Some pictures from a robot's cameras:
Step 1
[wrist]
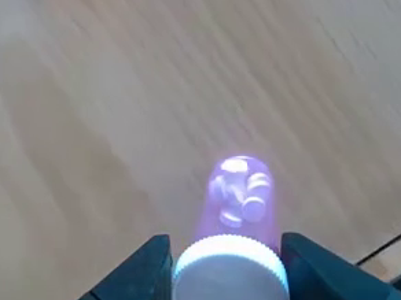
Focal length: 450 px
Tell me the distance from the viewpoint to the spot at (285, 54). 0.155 m
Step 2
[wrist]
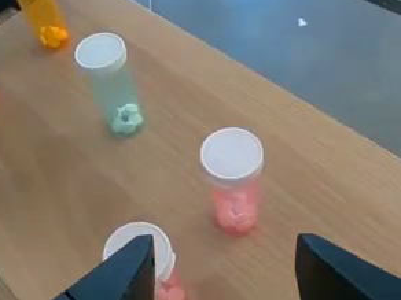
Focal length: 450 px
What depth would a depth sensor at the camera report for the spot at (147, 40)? 0.322 m
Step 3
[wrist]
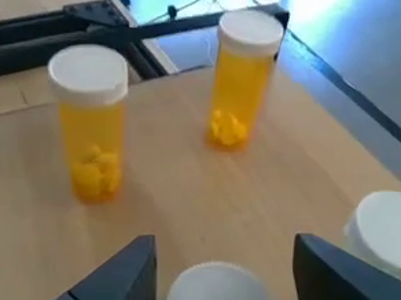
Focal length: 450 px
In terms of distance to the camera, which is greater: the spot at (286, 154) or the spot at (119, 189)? The spot at (286, 154)
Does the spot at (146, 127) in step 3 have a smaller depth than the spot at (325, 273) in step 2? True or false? False
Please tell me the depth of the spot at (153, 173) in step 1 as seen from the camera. 0.162 m
